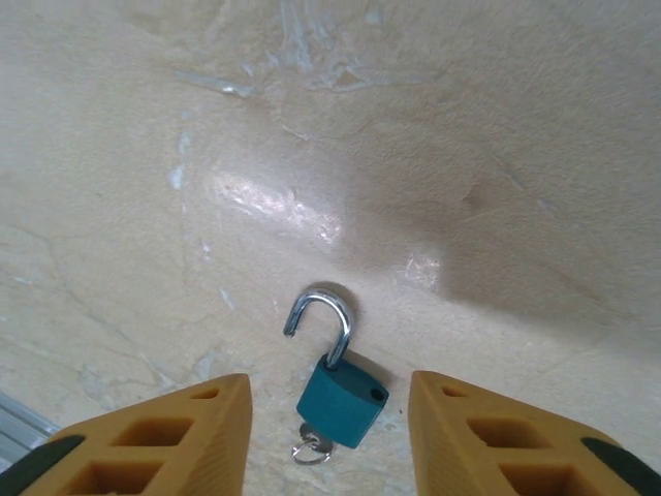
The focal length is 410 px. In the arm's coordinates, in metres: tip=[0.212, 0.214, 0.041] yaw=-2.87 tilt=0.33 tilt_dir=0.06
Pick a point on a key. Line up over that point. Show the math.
Key: pixel (311, 441)
Going straight down, the gripper lands at: (368, 315)
Error right in the picture ≈ -0.020 m
Error up in the picture ≈ -0.062 m
Picture right, in the arm's axes = (cos(yaw), sin(yaw)) = (cos(-2.87), sin(-2.87)) = (-0.963, -0.268)
Picture up, in the arm's axes = (-sin(yaw), cos(yaw)) = (0.268, -0.963)
Move = error right × picture right + error up × picture up = -0.020 × (-0.963, -0.268) + (-0.062) × (0.268, -0.963) = (0.003, 0.065) m
Target = tip + move = (0.212, 0.214) + (0.003, 0.065) = (0.215, 0.279) m
Length of the move = √(0.003² + 0.065²) = 0.065 m
Lined up to begin with (within 0.02 m)? 0.065 ≥ 0.02, so no
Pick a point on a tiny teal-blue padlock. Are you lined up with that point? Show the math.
Tiny teal-blue padlock: pixel (341, 397)
Going straight down, the gripper lands at: (368, 315)
Error right in the picture ≈ -0.006 m
Error up in the picture ≈ -0.024 m
Picture right, in the arm's axes = (cos(yaw), sin(yaw)) = (cos(-2.87), sin(-2.87)) = (-0.963, -0.268)
Picture up, in the arm's axes = (-sin(yaw), cos(yaw)) = (0.268, -0.963)
Move = error right × picture right + error up × picture up = -0.006 × (-0.963, -0.268) + (-0.024) × (0.268, -0.963) = (-0.001, 0.025) m
Target = tip + move = (0.212, 0.214) + (-0.001, 0.025) = (0.211, 0.239) m
Length of the move = √((-0.001)² + 0.025²) = 0.025 m
Lined up (within 0.02 m)? 0.025 ≥ 0.02, so no
